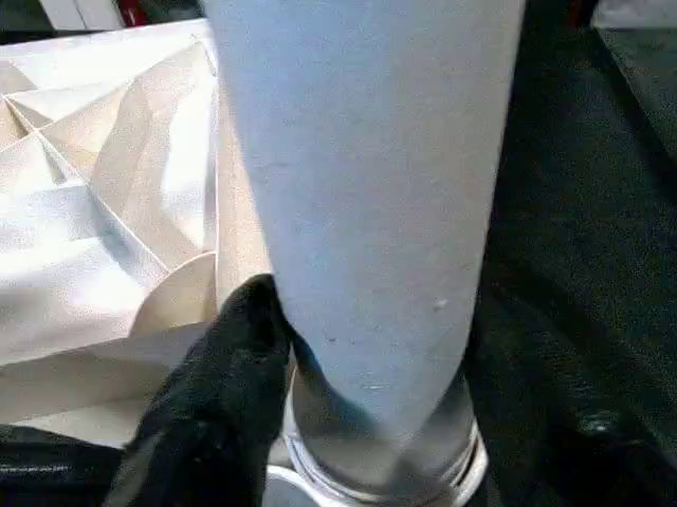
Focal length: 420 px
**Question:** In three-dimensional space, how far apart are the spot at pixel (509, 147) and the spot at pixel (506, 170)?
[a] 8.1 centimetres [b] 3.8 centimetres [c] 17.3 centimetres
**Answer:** b

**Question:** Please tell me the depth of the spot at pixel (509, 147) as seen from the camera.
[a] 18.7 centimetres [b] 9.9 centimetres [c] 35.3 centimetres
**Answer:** c

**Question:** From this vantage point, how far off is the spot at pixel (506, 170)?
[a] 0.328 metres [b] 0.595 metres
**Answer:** a

